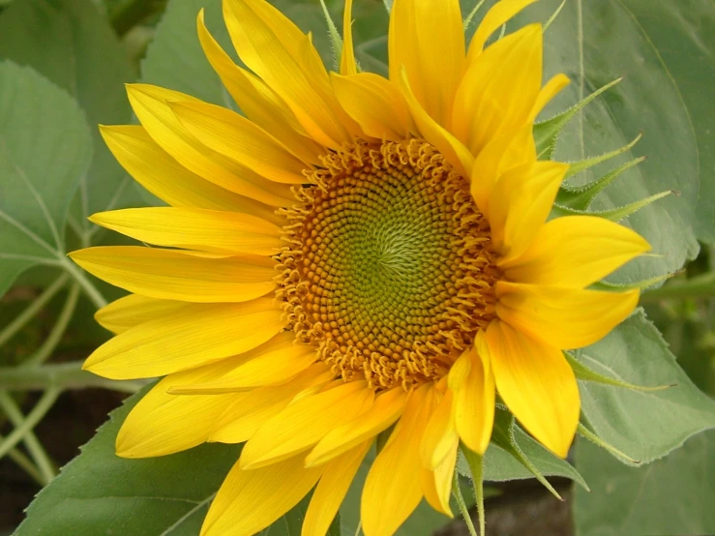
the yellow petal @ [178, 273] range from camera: 0.446 m
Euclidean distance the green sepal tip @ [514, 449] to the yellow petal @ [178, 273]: 0.145 m
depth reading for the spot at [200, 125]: 0.426 m
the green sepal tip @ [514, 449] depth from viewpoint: 0.385 m
